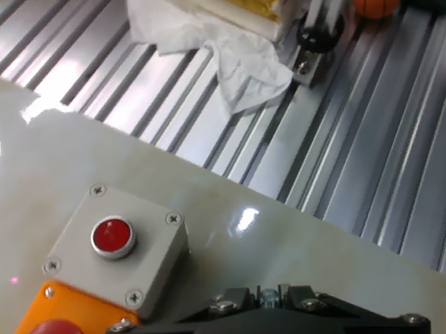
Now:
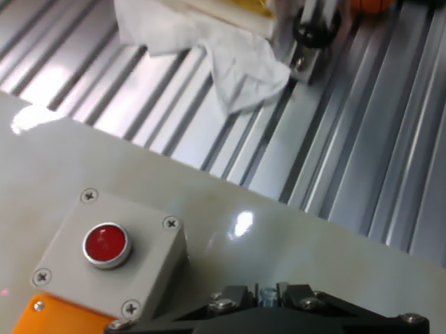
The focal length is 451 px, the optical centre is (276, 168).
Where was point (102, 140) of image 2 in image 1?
[111, 136]
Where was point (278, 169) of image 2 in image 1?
[277, 169]
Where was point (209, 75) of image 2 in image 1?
[215, 75]
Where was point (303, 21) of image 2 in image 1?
[306, 26]
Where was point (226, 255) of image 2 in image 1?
[225, 250]
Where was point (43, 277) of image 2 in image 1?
[54, 265]
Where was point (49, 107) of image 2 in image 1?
[62, 102]
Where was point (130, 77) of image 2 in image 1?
[140, 75]
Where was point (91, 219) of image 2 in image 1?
[99, 212]
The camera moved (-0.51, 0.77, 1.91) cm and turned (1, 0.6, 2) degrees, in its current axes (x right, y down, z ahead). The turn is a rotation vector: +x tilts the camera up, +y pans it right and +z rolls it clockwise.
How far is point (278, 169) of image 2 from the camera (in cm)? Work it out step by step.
In image 1: (277, 169)
Lens distortion: small
With the camera's turn undone = (277, 169) rotated by (-1, -0.6, -2) degrees = (272, 177)
Disparity in y = 177 - 169 = 8 px, too small to triangulate
Depth ≈ 43.1 cm
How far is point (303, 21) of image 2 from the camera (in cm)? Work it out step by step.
In image 1: (306, 26)
Lens distortion: small
With the camera's turn undone = (306, 26) rotated by (-1, -0.6, -2) degrees = (296, 34)
Disparity in y = 34 - 21 = 13 px
Pixels from centre = 34 - 168 = -134 px
Depth = (focal length × move down - pixels from centre × move ahead) / disparity = (451 × 0.77 - (-134) × 1.91) / 13 = (347.27 - (-255.94)) / 13 = 603.21 / 13 = 46.4 cm
